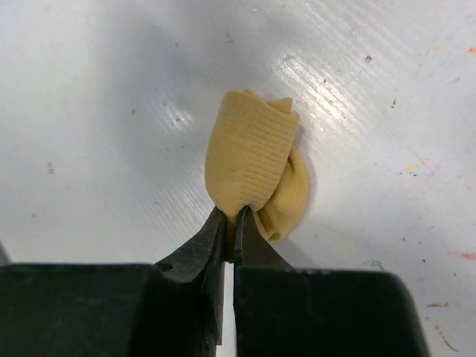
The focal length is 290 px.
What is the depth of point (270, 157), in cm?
13.6
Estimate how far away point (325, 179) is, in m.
0.152
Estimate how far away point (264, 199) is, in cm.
13.9
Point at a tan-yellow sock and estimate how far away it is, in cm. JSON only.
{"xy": [255, 169], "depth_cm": 13.4}
